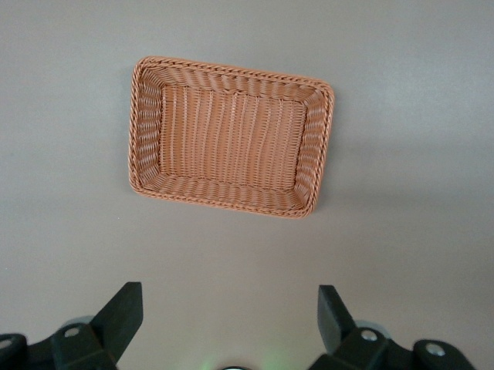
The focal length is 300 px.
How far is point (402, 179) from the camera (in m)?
0.59
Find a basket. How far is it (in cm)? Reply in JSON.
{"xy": [225, 136], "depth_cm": 57.8}
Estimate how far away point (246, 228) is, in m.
0.62
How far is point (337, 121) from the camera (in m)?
0.57
